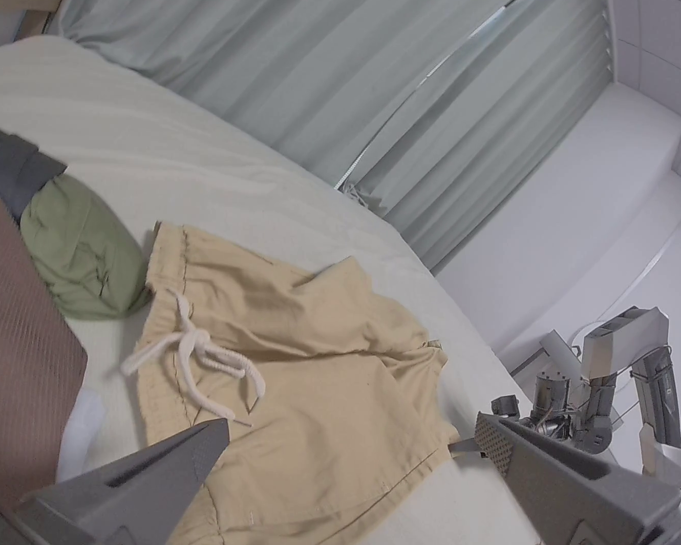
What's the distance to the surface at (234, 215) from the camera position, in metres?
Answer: The depth is 0.408 metres.
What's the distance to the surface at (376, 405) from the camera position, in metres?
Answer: The depth is 0.281 metres.
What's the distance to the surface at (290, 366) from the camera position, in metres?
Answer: The depth is 0.248 metres.
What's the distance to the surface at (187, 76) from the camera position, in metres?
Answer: The depth is 0.769 metres.
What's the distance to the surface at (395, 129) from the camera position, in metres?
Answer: The depth is 1.262 metres.
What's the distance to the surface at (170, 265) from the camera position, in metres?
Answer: The depth is 0.191 metres.
